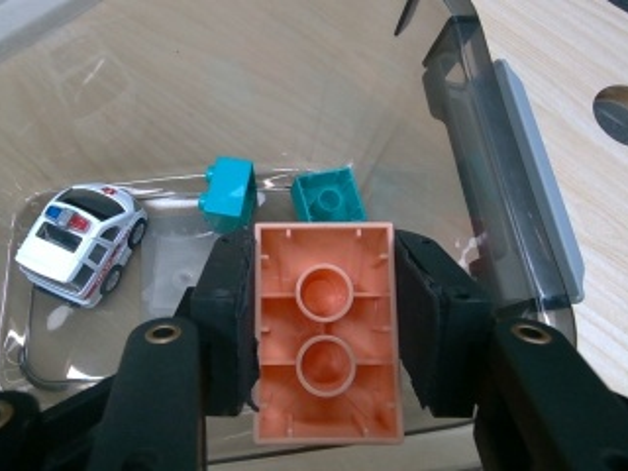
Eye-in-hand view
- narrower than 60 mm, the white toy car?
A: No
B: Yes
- B: Yes
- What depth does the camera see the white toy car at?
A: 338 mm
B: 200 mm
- B: 200 mm
